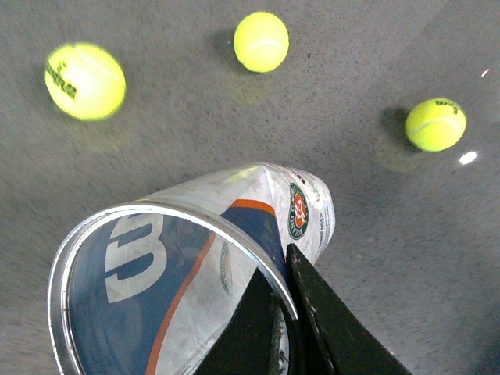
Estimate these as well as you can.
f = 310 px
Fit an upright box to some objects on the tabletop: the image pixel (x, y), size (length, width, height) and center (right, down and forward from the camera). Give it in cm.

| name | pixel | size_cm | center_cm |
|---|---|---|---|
| yellow tennis ball | [83, 80] | [6.4, 5.9, 6.2] | [-15.5, -9.3, 30.1] |

